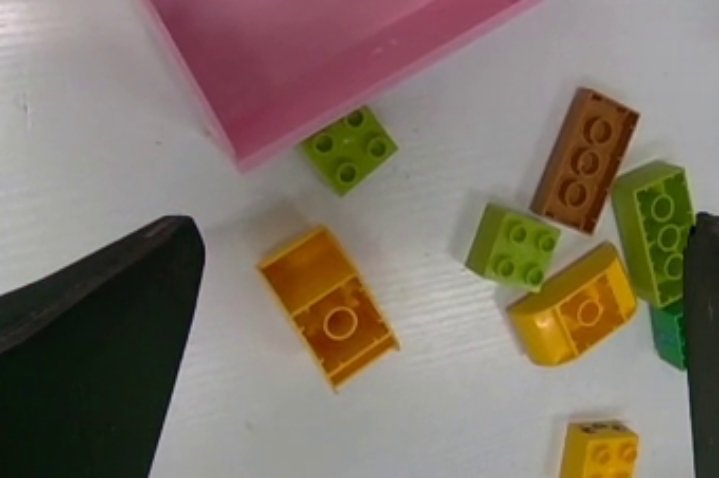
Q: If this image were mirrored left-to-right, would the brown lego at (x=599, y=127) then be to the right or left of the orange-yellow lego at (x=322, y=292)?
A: Left
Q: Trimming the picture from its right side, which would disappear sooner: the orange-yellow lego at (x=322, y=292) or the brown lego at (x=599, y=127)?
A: The brown lego
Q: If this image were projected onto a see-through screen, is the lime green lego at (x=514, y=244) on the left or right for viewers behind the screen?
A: Left
